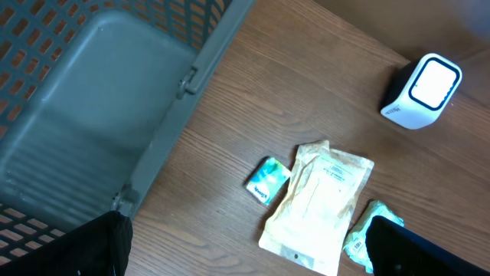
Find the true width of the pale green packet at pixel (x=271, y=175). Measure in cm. 5.1 centimetres
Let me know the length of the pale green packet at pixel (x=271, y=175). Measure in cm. 7.3 centimetres
